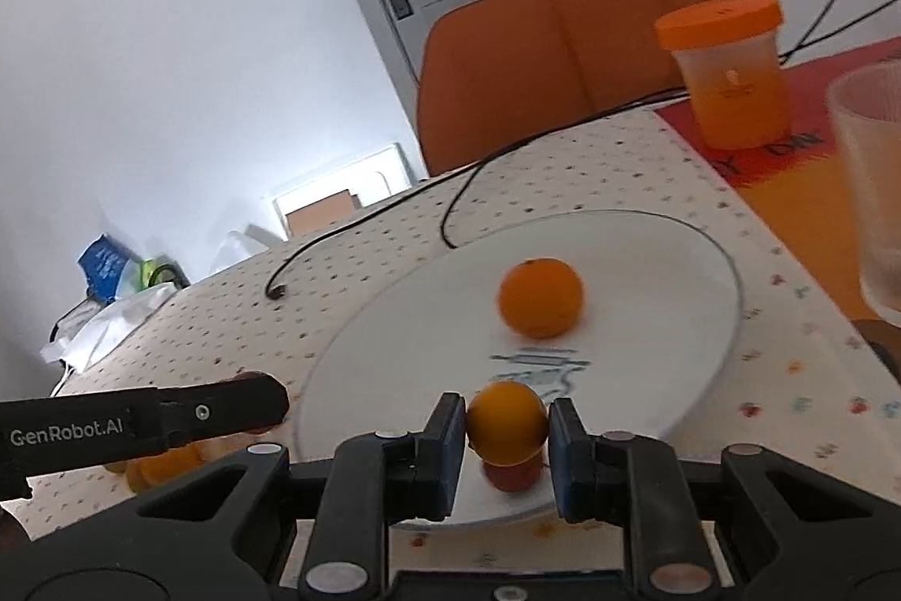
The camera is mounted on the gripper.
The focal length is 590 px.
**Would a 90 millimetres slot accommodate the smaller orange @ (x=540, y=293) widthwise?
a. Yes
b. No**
a. Yes

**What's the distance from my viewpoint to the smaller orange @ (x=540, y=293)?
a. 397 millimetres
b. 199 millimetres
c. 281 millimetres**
c. 281 millimetres

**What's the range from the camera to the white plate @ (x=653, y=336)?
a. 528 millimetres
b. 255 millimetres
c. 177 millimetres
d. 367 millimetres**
b. 255 millimetres

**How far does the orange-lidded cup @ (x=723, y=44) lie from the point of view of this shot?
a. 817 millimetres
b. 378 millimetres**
b. 378 millimetres

